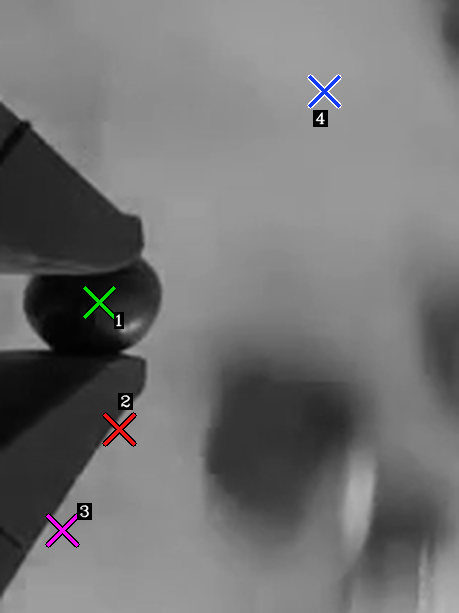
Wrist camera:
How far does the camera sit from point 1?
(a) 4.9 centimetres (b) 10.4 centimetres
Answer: b
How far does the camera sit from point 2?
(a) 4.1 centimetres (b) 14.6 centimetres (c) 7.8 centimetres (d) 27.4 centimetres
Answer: d
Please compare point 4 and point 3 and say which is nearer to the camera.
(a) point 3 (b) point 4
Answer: b
